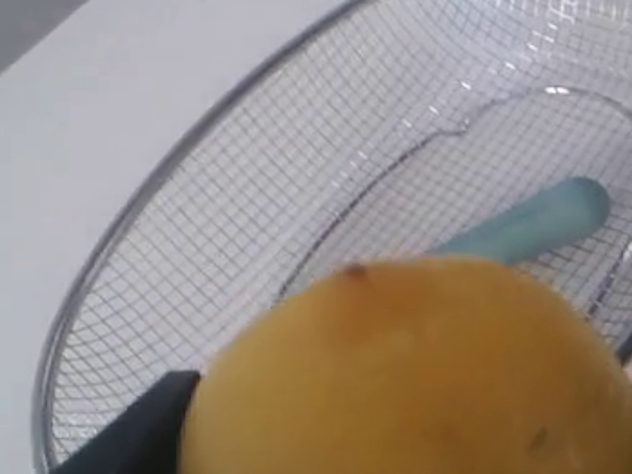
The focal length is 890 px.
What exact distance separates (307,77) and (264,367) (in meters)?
0.33

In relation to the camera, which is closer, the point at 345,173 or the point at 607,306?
the point at 607,306

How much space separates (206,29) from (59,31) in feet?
0.42

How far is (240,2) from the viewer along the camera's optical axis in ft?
1.86

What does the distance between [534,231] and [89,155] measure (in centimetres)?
28.3

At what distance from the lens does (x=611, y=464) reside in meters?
0.09

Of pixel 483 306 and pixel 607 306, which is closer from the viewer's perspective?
pixel 483 306

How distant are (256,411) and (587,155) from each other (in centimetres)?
31.1

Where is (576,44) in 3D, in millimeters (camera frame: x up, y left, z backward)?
(84, -114, -379)

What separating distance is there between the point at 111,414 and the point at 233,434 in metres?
0.27

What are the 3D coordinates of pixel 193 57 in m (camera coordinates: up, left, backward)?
(0.109, 0.074, -0.550)

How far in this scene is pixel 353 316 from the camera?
3.77 inches

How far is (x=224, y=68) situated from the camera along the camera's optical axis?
53.0cm

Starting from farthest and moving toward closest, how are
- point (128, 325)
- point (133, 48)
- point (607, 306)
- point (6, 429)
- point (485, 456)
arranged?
point (133, 48), point (6, 429), point (128, 325), point (607, 306), point (485, 456)

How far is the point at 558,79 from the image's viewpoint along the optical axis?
396mm

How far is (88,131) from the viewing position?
54.3 cm

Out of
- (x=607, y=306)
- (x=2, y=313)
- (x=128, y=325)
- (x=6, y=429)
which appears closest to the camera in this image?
(x=607, y=306)

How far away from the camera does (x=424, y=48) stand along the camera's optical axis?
413 millimetres

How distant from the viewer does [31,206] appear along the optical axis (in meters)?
0.52

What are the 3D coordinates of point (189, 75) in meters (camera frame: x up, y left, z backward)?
(0.096, 0.074, -0.539)

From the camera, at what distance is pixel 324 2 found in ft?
1.74

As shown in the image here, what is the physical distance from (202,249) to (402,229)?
8.6 centimetres

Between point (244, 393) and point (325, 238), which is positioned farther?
point (325, 238)
